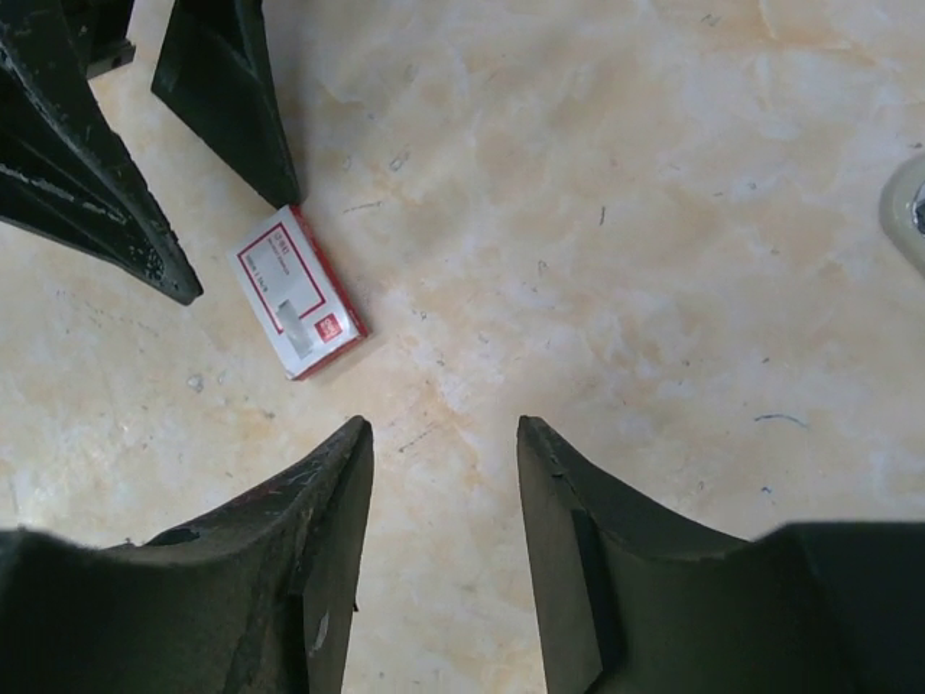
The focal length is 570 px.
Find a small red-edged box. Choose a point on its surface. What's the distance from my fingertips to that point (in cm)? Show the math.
Where the fingertips would meet: pixel (448, 428), depth ≈ 14.9 cm
Small red-edged box: pixel (294, 289), depth ≈ 24.7 cm
Forward = object depth - fingertip depth = 24.7 - 14.9 = 9.8 cm
Right of the fingertips ≈ -7.0 cm
Down from the fingertips ≈ -4.7 cm
Distance = √(forward² + right² + down²) = √(9.8² + (-7.0)² + (-4.7)²) = 12.9 cm
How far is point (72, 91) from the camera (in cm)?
15.5
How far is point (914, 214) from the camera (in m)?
0.199
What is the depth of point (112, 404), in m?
0.291
